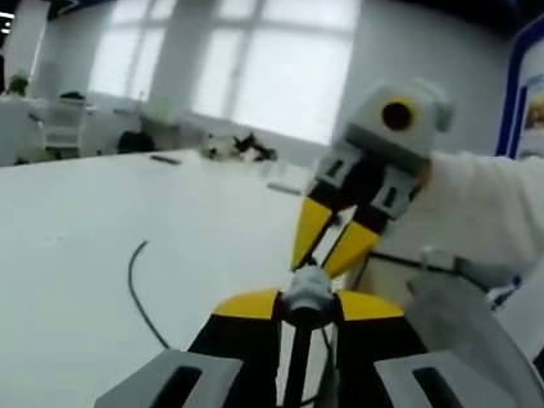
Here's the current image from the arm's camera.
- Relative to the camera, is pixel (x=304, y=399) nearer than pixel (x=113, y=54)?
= yes
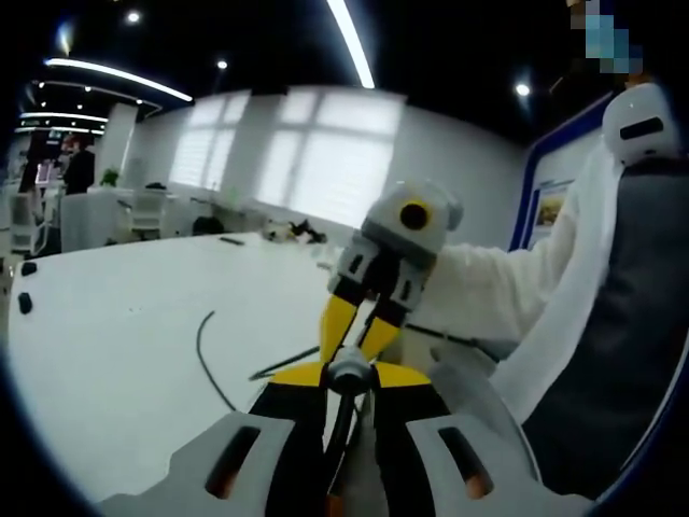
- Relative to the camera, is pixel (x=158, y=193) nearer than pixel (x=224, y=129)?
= yes
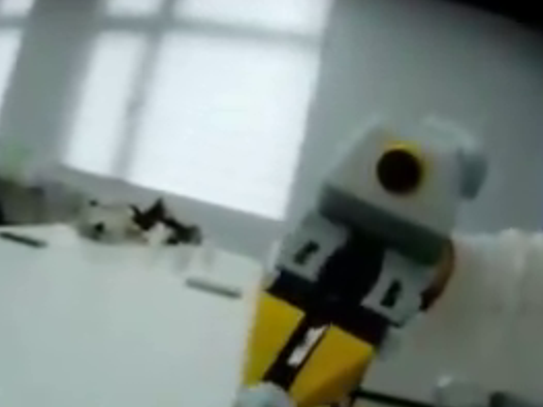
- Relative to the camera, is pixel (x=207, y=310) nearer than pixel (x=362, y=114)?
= yes
